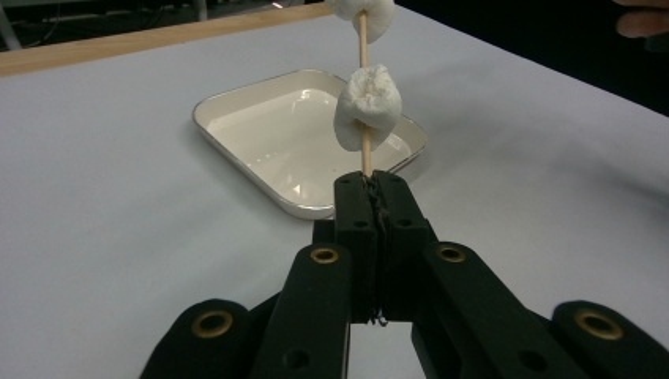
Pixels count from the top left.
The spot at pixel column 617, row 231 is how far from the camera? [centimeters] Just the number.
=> 26.6
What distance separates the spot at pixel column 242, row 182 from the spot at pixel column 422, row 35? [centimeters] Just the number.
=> 40.5
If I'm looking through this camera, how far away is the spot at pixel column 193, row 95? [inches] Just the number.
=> 12.3
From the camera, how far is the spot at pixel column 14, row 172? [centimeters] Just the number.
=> 22.2
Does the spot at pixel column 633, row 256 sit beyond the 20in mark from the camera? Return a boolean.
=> false
